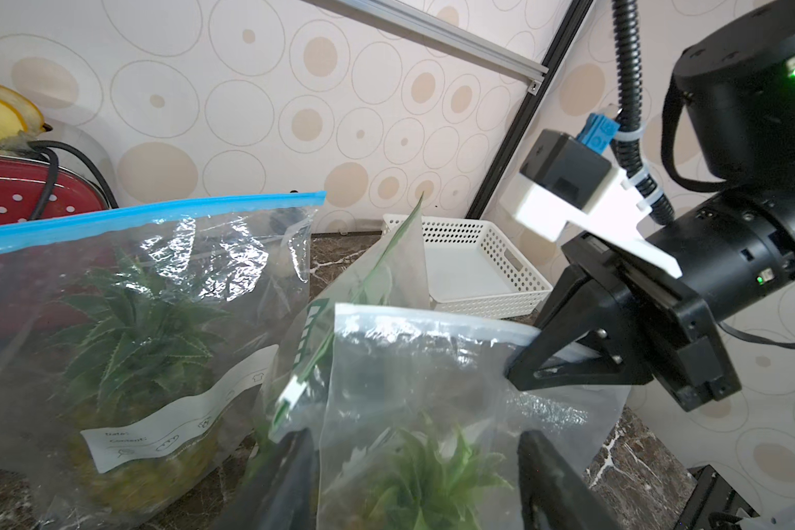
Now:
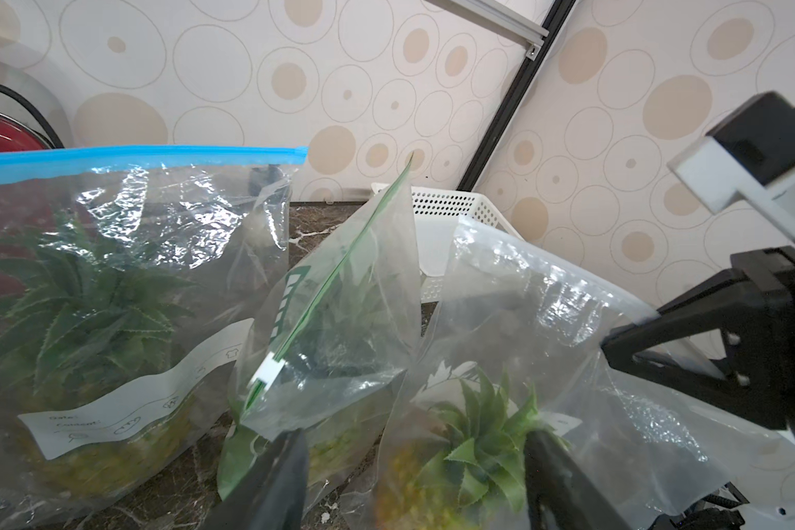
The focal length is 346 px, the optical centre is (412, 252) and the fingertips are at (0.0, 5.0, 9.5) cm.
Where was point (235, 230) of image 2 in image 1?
[265, 266]
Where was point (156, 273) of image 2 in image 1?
[199, 305]
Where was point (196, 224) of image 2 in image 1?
[233, 262]
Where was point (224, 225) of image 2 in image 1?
[256, 262]
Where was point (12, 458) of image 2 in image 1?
[70, 471]
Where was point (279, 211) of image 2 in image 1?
[301, 247]
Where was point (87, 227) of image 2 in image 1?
[143, 265]
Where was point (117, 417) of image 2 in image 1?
[159, 435]
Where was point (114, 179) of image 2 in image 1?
[169, 228]
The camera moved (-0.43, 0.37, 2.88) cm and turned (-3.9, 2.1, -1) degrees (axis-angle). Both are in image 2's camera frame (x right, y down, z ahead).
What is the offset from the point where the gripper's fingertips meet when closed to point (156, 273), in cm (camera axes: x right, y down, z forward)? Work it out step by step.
Match in image 1: (199, 305)
Lens distortion: small
Without the rotation = (199, 305) rotated by (3.9, -2.1, 1) degrees = (182, 278)
Parallax in x = 182 - 156 = 26 px
Pixels from centre = 182 - 412 = -230 px
Depth = (focal length × move right - pixels from centre × move ahead) / parallax = (346 × (-0.43) - (-230) × 2.88) / 26 = (-148.78 - (-662.4)) / 26 = 513.62 / 26 = 19.8 cm
Right of the camera = (x - centre x) × depth / focal length = (156 - 412) × 19.8 / 346 = -14.6 cm
Down from the camera = (y - centre y) × depth / focal length = (273 - 252) × 19.8 / 346 = 1.2 cm
Offset = (right, down, depth) - fingertips = (-14.6, 1.2, 19.8) - (0.0, 5.0, 9.5) = (-14.6, -3.8, 10.3) cm
Is that point where the fingertips would close? no
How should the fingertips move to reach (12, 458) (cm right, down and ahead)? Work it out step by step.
Match in image 1: (70, 471)
Lens distortion: small
Without the rotation = (70, 471) rotated by (3.9, -2.1, 1) degrees = (55, 441)
Parallax in x = 55 - 12 = 43 px
Pixels from centre = 55 - 412 = -357 px
Depth = (focal length × move right - pixels from centre × move ahead) / parallax = (346 × (-0.43) - (-357) × 2.88) / 43 = (-148.78 - (-1028.16)) / 43 = 879.38 / 43 = 20.5 cm
Right of the camera ≈ -23.8 cm
Down from the camera ≈ 11.5 cm
Offset = (right, down, depth) - fingertips = (-23.8, 11.5, 20.5) - (0.0, 5.0, 9.5) = (-23.8, 6.5, 11.0) cm
Is that point where the fingertips would close? no
